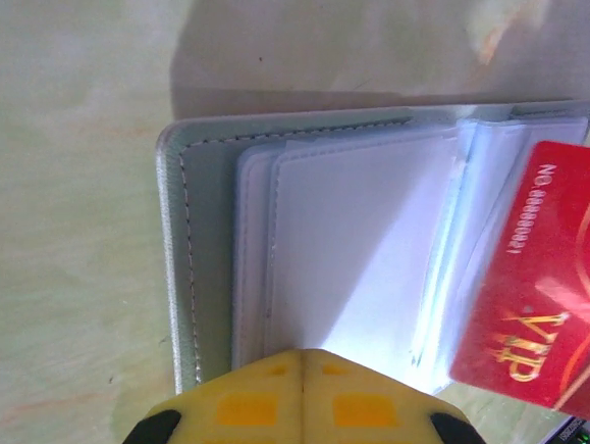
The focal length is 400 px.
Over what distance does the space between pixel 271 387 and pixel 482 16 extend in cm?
9.9

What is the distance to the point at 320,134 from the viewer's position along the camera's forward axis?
78 millimetres

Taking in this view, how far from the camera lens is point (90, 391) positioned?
0.246 feet

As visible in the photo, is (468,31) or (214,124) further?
(468,31)

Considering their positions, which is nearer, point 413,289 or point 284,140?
point 284,140

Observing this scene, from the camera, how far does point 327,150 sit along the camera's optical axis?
7.6cm

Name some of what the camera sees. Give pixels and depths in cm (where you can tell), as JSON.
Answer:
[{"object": "card holder", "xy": [181, 283], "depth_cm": 7.6}, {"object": "red card", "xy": [543, 283]}]

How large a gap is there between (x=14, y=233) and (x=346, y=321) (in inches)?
2.81

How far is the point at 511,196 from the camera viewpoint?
121mm

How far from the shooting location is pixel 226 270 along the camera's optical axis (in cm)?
7.9

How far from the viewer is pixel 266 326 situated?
84 millimetres

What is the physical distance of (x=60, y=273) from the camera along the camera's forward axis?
64 mm

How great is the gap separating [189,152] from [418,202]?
5.8 centimetres

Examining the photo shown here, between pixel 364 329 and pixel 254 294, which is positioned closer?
pixel 254 294

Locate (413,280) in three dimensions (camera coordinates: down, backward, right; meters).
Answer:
(0.016, -0.111, 0.033)

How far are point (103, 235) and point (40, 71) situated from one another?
0.084 ft

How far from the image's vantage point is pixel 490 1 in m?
0.098

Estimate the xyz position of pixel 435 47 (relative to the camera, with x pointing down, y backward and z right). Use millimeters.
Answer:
(-41, -93, 33)
